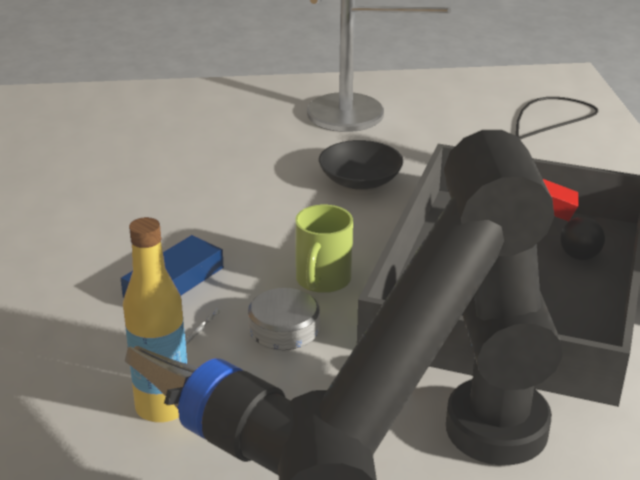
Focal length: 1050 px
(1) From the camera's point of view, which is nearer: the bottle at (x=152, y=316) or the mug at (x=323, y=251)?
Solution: Should be the bottle.
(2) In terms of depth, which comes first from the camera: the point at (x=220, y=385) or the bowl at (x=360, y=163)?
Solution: I'd say the point at (x=220, y=385).
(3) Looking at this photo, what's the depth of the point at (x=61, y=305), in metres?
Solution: Its depth is about 1.30 meters.
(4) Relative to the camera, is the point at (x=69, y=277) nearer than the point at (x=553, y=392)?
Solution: nope
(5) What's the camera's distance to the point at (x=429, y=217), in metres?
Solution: It's roughly 1.47 meters from the lens.
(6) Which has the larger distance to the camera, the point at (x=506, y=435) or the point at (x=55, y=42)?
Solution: The point at (x=55, y=42) is more distant.
